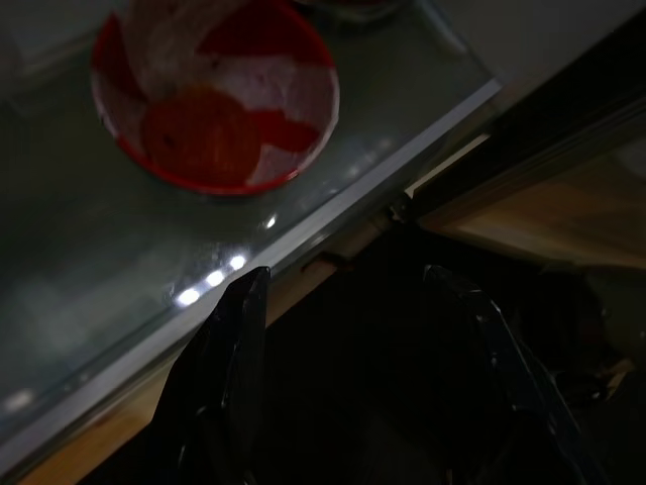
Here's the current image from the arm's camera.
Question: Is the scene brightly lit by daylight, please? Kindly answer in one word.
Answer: No

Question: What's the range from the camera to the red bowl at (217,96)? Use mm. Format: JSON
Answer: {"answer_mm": 308}

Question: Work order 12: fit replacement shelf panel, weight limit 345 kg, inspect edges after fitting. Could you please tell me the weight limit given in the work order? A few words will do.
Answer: 345 kg

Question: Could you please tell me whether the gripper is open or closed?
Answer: It is open.

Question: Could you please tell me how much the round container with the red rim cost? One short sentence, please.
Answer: I can't tell its price from the photo.

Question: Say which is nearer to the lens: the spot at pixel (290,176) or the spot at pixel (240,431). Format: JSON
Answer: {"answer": "spot at pixel (240,431)"}

